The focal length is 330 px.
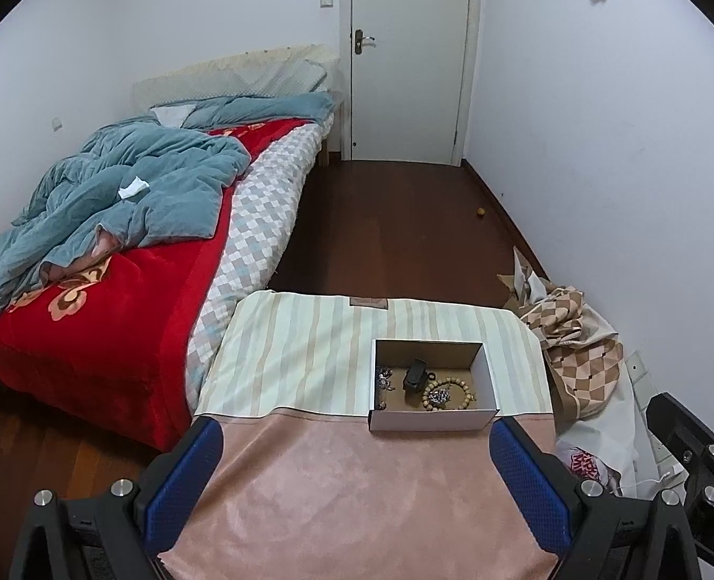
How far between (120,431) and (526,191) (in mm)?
1883

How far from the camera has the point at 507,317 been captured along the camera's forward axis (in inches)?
23.61

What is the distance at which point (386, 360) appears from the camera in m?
0.511

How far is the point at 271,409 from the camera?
17.96 inches

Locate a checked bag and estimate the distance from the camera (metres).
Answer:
(580, 356), 0.793 metres

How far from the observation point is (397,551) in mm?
310

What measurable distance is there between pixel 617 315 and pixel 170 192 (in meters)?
1.390

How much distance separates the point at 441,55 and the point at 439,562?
8.232ft

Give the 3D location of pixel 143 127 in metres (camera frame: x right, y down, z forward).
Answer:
(-0.838, -0.677, 0.977)

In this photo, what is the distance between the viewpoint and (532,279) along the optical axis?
1.034 metres

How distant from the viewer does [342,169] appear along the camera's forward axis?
223.7 centimetres

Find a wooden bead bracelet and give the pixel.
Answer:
(458, 388)

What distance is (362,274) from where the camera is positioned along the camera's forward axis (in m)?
1.394

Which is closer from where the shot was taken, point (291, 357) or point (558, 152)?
point (291, 357)

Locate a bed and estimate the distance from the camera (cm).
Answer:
(101, 282), 60.4 cm

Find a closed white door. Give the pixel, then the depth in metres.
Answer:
(408, 64), 1.835 metres

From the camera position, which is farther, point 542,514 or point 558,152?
point 558,152

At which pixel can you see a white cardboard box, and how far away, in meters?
(432, 420), 0.409 meters

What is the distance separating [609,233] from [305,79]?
1.906 m

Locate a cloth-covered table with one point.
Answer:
(352, 521)

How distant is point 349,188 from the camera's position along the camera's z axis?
6.532ft

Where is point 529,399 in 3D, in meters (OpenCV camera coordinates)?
(0.294, 0.178, 0.473)
